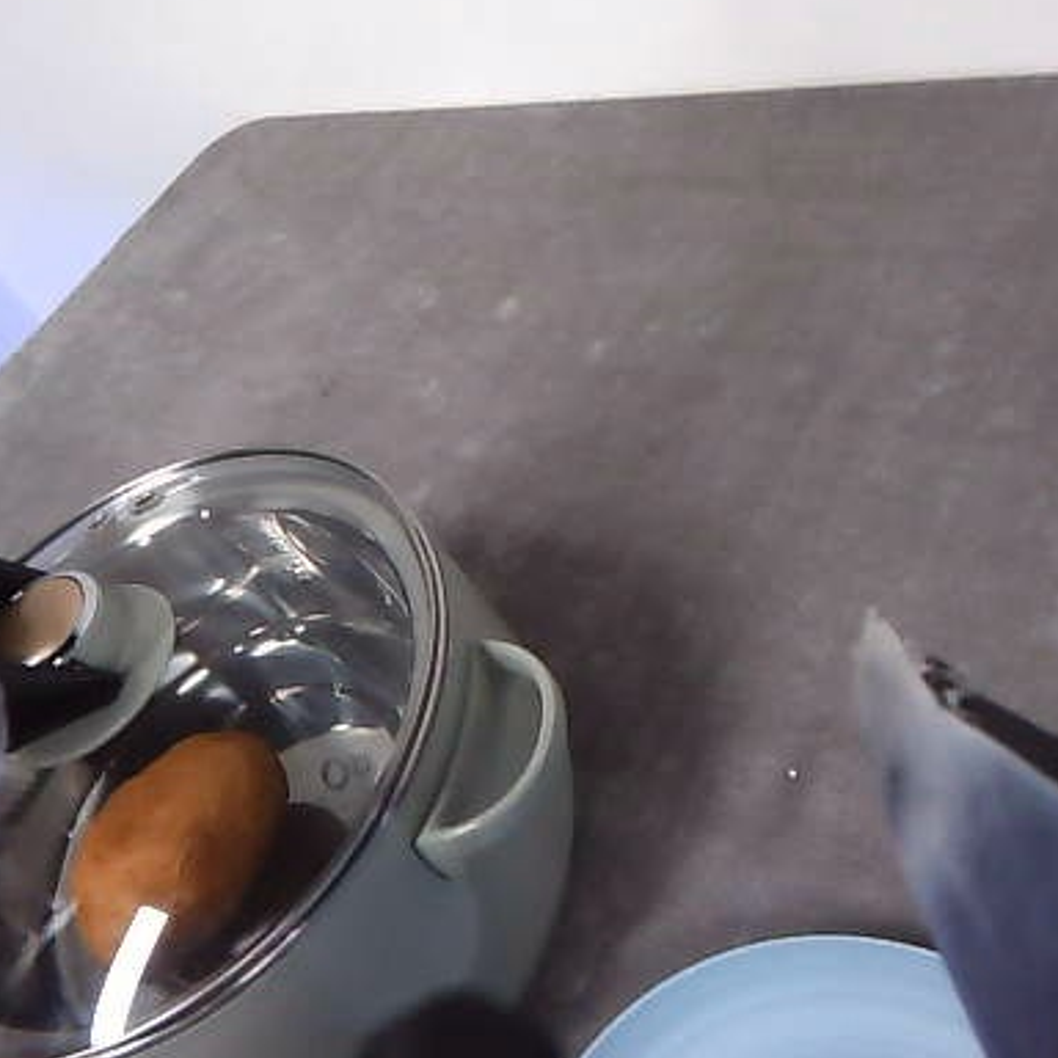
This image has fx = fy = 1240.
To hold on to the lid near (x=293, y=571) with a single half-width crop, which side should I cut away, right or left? right
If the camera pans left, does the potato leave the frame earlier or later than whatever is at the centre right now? later
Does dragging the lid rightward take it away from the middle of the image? no
